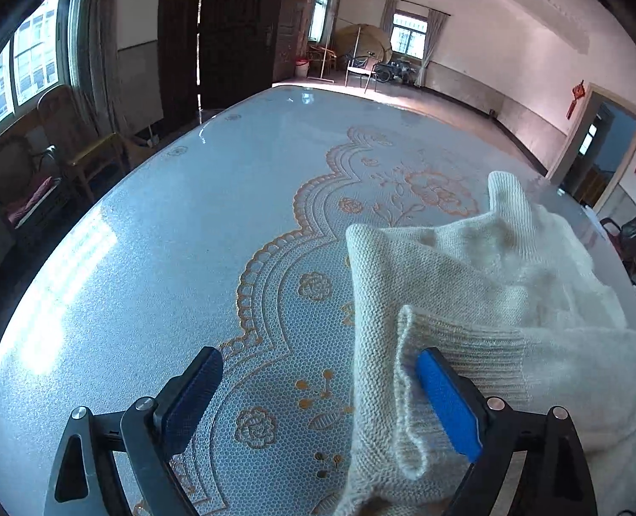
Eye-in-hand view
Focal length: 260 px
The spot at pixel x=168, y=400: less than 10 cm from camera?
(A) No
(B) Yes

(B) Yes

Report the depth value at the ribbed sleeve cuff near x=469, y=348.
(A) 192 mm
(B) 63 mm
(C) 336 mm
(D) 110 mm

(D) 110 mm

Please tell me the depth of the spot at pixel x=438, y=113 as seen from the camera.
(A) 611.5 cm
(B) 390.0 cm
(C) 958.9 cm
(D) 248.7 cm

(B) 390.0 cm

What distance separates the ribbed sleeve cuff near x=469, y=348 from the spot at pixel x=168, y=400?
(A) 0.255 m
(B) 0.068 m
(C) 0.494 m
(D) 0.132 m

(D) 0.132 m

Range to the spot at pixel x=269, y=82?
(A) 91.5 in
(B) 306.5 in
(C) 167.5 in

(A) 91.5 in

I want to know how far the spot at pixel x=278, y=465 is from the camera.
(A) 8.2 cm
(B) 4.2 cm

(A) 8.2 cm

